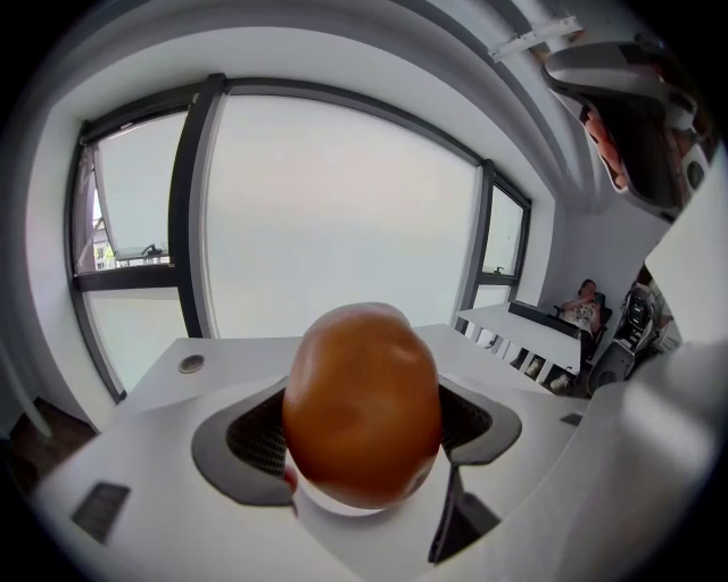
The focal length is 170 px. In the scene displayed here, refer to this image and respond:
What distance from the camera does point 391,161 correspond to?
768 mm

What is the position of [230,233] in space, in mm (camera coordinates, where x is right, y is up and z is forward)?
(-561, 247, 599)

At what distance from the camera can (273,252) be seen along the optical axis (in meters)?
0.696

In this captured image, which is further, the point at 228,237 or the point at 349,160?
the point at 349,160

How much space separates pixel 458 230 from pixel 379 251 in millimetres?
648

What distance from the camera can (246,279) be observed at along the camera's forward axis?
0.677 meters

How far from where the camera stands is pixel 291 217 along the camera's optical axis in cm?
68.3

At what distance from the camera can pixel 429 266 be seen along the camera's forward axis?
1.054 m

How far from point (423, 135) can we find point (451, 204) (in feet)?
1.500

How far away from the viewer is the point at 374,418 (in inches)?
2.27

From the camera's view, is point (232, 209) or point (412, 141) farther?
point (412, 141)

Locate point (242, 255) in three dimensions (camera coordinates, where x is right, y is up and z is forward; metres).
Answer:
(-0.520, 0.159, 0.646)

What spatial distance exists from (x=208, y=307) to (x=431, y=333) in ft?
3.028

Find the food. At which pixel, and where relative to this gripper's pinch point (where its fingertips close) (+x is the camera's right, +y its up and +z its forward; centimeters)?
(361, 414), offset (-0.9, 0.6, -5.2)

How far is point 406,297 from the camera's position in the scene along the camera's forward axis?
105.4 cm

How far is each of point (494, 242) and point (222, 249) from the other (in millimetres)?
1831

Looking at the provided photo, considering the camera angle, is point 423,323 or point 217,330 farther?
point 423,323

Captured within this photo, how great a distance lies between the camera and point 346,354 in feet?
0.217
